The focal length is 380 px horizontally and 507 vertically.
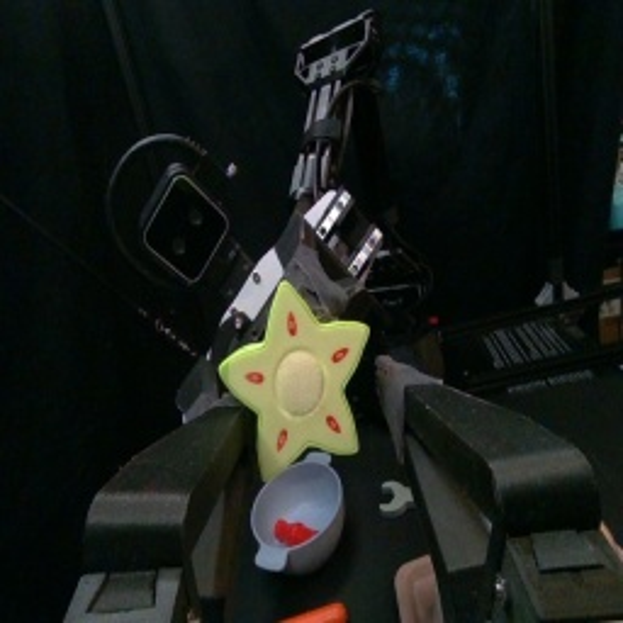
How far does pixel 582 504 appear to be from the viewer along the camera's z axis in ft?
0.235

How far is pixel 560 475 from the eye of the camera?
0.237 ft

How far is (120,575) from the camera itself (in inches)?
2.71

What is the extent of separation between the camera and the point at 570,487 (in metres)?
0.072

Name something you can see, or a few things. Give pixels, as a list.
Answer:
- starfruit (302, 371)

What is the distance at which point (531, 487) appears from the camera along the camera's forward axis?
72 mm

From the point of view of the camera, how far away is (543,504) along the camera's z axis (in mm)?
71
